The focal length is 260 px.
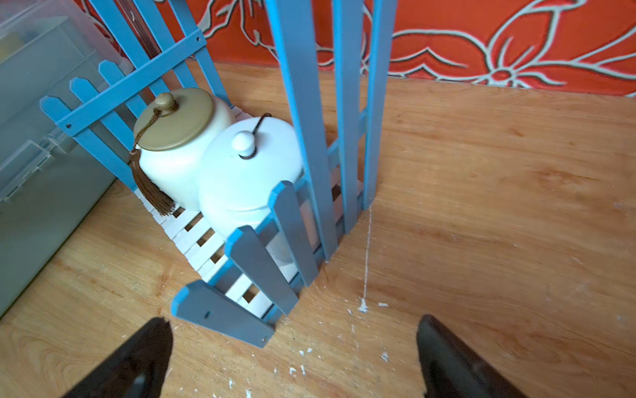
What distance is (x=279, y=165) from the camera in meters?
0.216

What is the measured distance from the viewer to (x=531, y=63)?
0.413 m

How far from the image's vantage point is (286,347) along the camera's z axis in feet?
0.888

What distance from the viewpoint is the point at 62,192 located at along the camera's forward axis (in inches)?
13.03

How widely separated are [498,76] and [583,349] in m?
0.362

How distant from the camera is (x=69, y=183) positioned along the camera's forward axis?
0.337m

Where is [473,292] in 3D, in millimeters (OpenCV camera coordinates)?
(152, 85, 279)

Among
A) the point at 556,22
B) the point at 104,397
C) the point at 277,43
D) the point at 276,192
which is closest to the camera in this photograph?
the point at 104,397

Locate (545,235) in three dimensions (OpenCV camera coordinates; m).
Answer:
(0.237, 0.035, 0.301)

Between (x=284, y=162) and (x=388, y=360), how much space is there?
7.85 inches

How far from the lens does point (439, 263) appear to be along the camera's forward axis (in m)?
0.295

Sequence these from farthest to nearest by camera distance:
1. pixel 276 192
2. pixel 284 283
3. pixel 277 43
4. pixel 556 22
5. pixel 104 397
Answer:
pixel 556 22 → pixel 284 283 → pixel 276 192 → pixel 277 43 → pixel 104 397

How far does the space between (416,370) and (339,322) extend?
0.076 meters

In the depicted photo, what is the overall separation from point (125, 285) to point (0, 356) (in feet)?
0.527

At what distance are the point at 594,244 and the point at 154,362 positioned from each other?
0.392 metres

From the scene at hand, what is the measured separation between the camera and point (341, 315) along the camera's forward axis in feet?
0.919

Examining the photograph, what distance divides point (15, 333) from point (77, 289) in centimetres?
8.1

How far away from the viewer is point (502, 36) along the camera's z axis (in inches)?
15.59

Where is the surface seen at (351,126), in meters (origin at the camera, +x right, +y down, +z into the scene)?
(0.024, -0.051, 0.191)

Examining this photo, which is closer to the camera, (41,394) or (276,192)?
(276,192)

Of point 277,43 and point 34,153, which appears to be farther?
point 34,153

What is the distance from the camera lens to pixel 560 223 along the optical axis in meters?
0.307

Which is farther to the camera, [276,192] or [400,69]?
[400,69]
